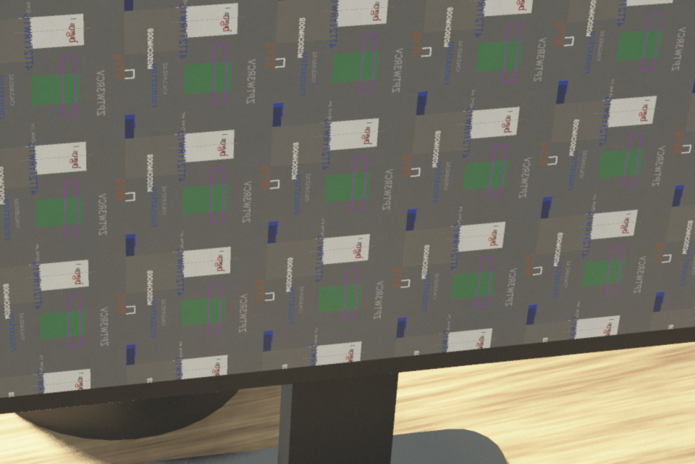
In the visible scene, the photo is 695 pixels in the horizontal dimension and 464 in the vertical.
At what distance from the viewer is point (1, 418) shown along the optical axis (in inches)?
50.67

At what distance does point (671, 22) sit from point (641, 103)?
0.045 metres

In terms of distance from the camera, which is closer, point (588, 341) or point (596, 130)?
point (596, 130)

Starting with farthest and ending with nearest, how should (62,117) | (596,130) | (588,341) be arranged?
(588,341)
(596,130)
(62,117)

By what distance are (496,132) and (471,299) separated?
10.0 cm

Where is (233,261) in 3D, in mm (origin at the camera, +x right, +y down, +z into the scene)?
(-54, 14, 1063)

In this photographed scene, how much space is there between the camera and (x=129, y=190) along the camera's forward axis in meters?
1.024

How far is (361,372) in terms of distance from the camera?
1125mm

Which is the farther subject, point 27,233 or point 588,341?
point 588,341

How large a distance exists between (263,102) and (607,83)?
16.3 centimetres

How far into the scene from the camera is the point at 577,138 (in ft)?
3.484

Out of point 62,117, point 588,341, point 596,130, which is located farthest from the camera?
point 588,341

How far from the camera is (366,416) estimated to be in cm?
115.8

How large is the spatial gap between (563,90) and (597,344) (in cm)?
16.4

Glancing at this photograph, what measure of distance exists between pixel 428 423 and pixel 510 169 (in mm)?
278

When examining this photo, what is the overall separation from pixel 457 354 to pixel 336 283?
0.085 meters

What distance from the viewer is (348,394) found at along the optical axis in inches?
45.09

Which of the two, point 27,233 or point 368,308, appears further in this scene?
point 368,308

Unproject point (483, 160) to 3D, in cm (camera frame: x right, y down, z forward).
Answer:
(6.4, -3.3, 105.8)

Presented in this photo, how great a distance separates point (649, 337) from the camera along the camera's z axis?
1153 mm

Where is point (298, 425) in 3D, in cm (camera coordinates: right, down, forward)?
(-2.5, 9.9, 115.1)

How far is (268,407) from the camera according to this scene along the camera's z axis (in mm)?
1307

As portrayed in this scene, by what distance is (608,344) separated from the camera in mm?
1150
